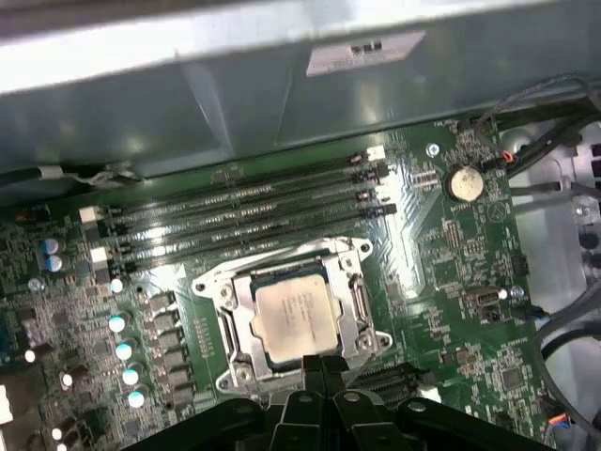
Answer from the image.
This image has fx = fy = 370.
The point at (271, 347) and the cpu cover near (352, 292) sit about 5.3 centimetres from each other.
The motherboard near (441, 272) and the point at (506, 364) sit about 7.2 centimetres from each other.
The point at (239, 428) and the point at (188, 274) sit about 11.5 centimetres from each other.
